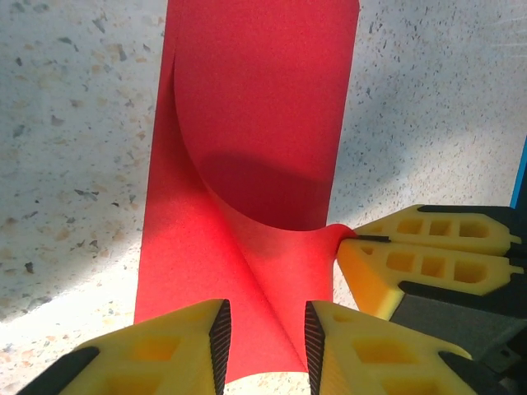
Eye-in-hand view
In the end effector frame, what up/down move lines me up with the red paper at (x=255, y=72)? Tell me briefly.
Should be 5.9cm up.

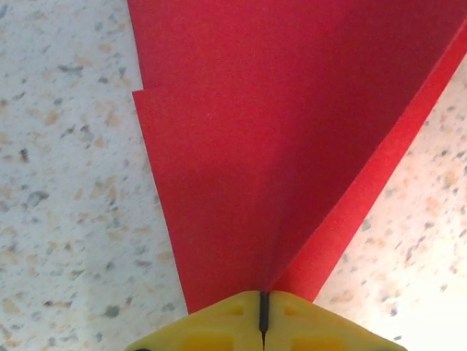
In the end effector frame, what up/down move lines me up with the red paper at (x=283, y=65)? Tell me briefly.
Should be 5.6cm up.

